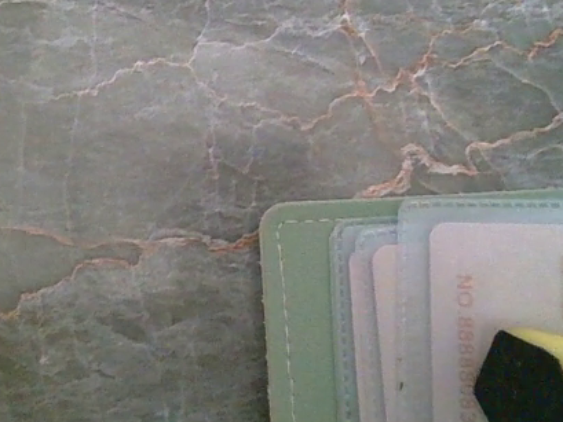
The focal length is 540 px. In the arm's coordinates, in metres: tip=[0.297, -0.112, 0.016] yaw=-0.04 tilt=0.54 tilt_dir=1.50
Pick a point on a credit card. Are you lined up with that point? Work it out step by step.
Credit card: pixel (527, 281)
Spot straight below the gripper: (224, 346)
Offset right in the image ~ 0.053 m
Offset up in the image ~ 0.012 m
Image right, in the arm's axes = (cos(yaw), sin(yaw)) = (cos(-0.04), sin(-0.04)) = (0.999, -0.040)
Image up, in the arm's axes = (-sin(yaw), cos(yaw)) = (0.040, 0.999)
Move = offset right * image right + offset up * image up = 0.053 * (0.999, -0.040) + 0.012 * (0.040, 0.999) = (0.053, 0.010) m
Goal = tip + move = (0.297, -0.112) + (0.053, 0.010) = (0.350, -0.102) m
Length of the move = sqrt(0.053**2 + 0.010**2) = 0.054 m
Lined up (within 0.02 m)? 0.054 >= 0.02, so no
